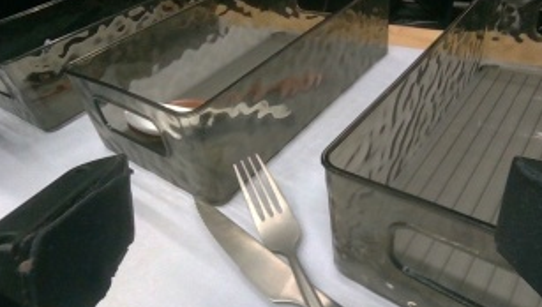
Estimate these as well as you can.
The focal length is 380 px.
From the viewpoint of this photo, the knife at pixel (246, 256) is 9 in away.
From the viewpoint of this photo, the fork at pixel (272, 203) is 10 in away.
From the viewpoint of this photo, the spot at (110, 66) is 13 in away.
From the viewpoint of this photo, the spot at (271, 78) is 10 in away.
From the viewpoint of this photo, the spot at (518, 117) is 11 in away.
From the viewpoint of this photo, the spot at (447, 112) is 11 in away.
